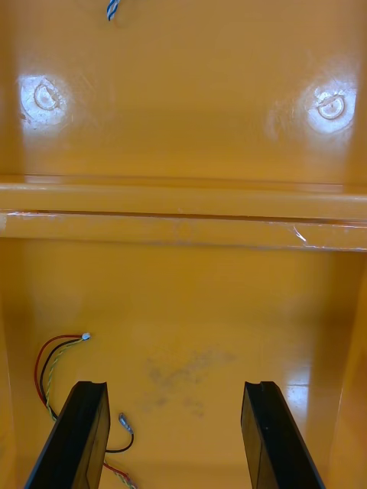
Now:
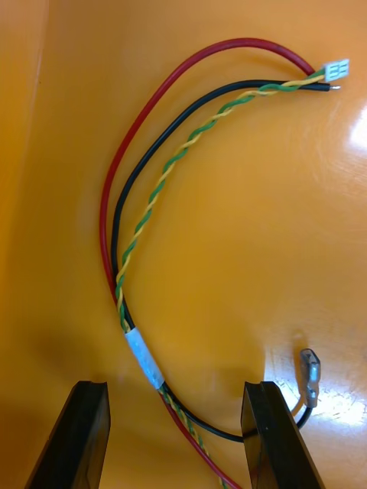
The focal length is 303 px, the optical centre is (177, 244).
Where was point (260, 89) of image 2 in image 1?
[69, 343]
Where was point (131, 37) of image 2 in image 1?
[29, 338]
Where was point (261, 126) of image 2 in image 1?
[74, 351]
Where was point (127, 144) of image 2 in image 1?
[37, 365]
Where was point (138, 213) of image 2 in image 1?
[48, 383]
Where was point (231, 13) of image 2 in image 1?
[53, 326]
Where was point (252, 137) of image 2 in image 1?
[73, 354]
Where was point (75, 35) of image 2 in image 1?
[13, 342]
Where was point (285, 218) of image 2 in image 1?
[94, 374]
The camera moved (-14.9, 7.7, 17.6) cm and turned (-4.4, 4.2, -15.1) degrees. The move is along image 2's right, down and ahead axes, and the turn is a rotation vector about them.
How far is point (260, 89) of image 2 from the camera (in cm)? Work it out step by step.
Match in image 1: (69, 343)
Lens distortion: small
With the camera's turn undone = (69, 343) rotated by (4.4, -4.2, 15.1) degrees = (26, 286)
Parallax in x = 26 − 260 = -234 px
Pixels from centre = 26 − 177 = -151 px
Depth = (focal length × move right − pixels from centre × move ahead) / parallax = (303 × (-14.9) − (-151) × 17.6) / (-234) = (-4514.7 − (-2657.6)) / (-234) = -1857.1 / (-234) = 7.9 cm
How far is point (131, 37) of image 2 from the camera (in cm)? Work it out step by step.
Match in image 1: (29, 338)
Lens distortion: small
With the camera's turn undone = (29, 338) rotated by (4.4, -4.2, 15.1) degrees = (-14, 271)
Parallax in y = 271 − 37 = 234 px
Pixels from centre = 271 − 244 = 27 px
Depth = (focal length × move down − pixels from centre × move ahead) / parallax = (303 × 7.7 − 27 × 17.6) / 234 = (2333.1 − 475.2) / 234 = 1857.9 / 234 = 7.9 cm
